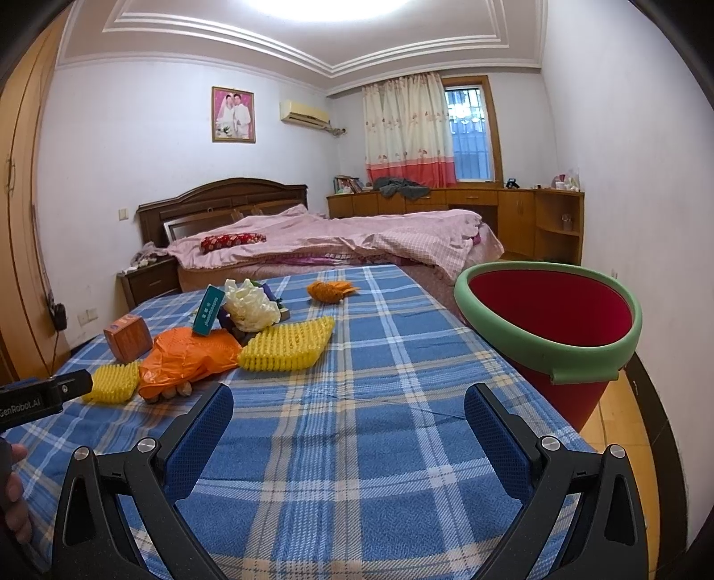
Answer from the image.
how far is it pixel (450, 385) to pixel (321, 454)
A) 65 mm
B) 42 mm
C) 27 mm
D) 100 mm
D
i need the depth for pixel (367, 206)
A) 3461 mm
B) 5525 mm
A
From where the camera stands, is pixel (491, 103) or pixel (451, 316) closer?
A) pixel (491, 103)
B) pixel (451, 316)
B
